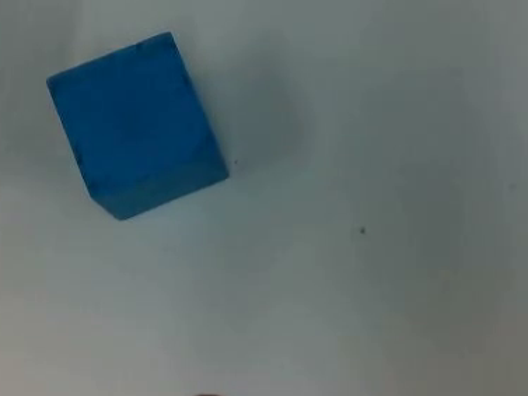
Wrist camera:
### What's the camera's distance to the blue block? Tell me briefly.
The camera depth at the blue block is 0.307 m.

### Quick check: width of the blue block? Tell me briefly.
The blue block measures 0.048 m across.

